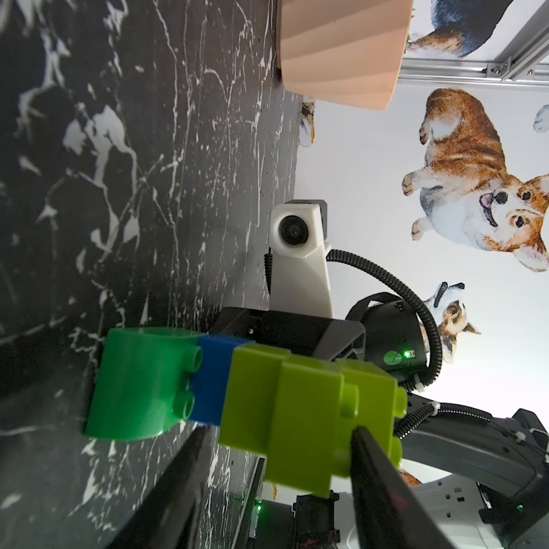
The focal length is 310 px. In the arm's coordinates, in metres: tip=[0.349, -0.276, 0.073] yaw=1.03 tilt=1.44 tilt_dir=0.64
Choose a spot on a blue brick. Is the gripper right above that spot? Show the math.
Blue brick: pixel (216, 380)
Going straight down, the gripper lands at: (282, 443)
Gap right in the image ~ 0.018 m (measured parallel to the ground, though from here the point appears left of the landing spot)
Gap up in the image ~ -0.007 m (measured parallel to the ground, though from here the point appears above the landing spot)
Image right, in the arm's axes = (cos(yaw), sin(yaw)) = (cos(1.03), sin(1.03)) = (0.515, 0.857)
Image up, in the arm's axes = (-sin(yaw), cos(yaw)) = (-0.857, 0.515)
Move = gap right * image right + gap up * image up = 0.018 * (0.515, 0.857) + (-0.007) * (-0.857, 0.515) = (0.015, 0.012) m
Target = tip + move = (0.349, -0.276) + (0.015, 0.012) = (0.364, -0.264) m
Distance to move = sqrt(0.015**2 + 0.012**2) = 0.019 m
Lined up (within 0.02 m)? 0.019 < 0.02, so yes
